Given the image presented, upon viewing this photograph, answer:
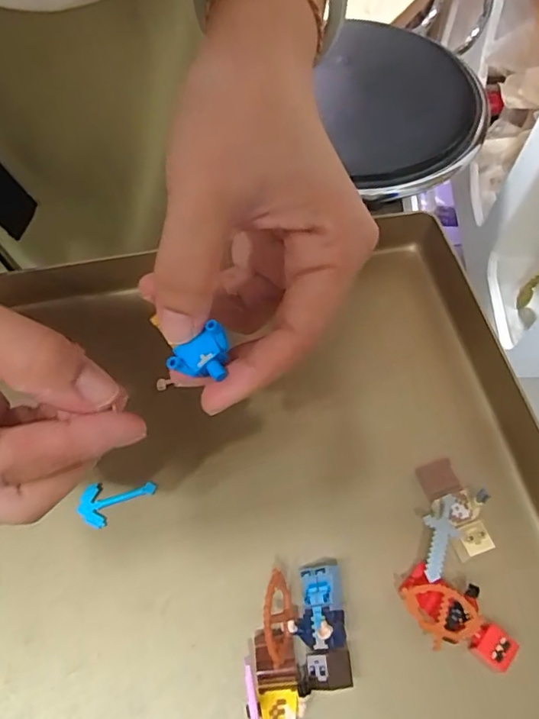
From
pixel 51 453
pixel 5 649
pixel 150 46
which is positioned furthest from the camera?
pixel 150 46

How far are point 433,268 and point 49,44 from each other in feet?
0.83

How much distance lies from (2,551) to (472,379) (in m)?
0.23

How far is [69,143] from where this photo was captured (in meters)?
0.34

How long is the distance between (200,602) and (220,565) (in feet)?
0.05

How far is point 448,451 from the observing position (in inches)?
9.51

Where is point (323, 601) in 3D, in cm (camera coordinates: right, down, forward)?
(2.1, 9.6, 20.2)

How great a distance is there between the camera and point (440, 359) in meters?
0.27

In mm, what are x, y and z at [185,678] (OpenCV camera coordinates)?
(-32, 123, 196)

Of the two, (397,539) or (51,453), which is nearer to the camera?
(51,453)

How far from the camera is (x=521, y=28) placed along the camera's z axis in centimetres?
77.5

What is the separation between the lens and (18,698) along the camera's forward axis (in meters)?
0.20

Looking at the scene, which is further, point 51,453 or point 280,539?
point 280,539

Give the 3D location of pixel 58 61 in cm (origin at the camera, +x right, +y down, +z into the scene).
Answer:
(-12.4, -17.5, 30.0)

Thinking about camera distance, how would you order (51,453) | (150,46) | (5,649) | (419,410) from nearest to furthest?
(51,453), (5,649), (419,410), (150,46)

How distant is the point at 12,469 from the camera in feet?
0.44

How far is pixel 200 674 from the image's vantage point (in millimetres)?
197

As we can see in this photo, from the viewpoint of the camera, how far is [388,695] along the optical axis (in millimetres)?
197

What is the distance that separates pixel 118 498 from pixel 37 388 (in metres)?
0.10

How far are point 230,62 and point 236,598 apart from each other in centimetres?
20.1

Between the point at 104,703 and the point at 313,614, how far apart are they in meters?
0.09

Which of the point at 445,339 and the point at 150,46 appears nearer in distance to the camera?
the point at 445,339

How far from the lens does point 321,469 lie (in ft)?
0.77
